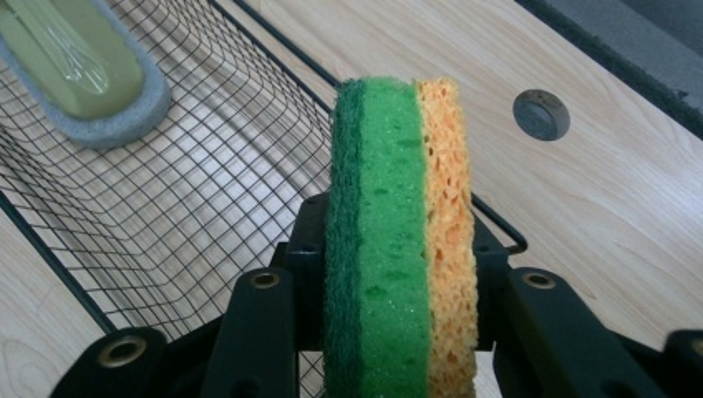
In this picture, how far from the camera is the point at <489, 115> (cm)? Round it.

29

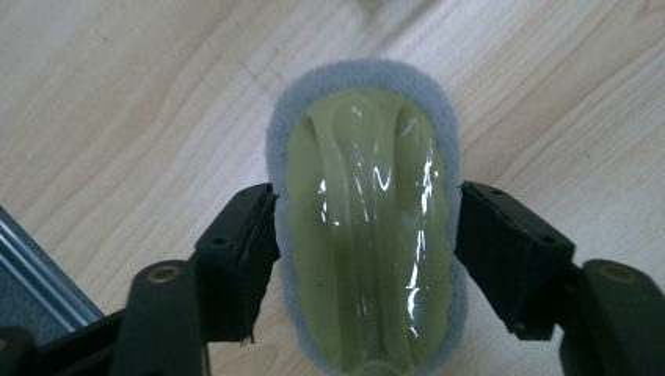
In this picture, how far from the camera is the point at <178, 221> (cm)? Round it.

17

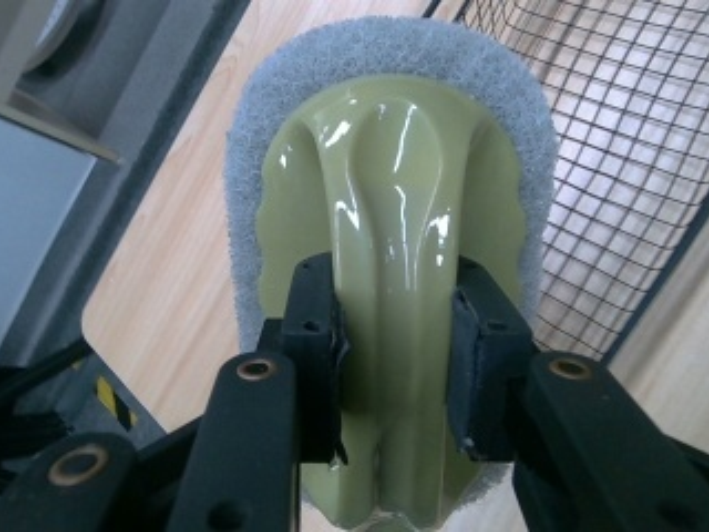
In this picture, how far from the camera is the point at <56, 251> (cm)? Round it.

132

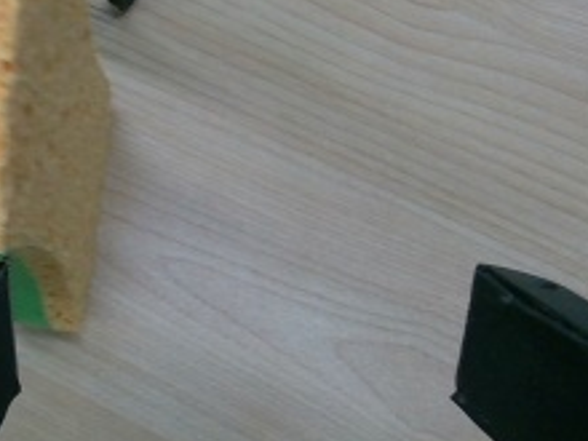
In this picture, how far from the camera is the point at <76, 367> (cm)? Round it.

16

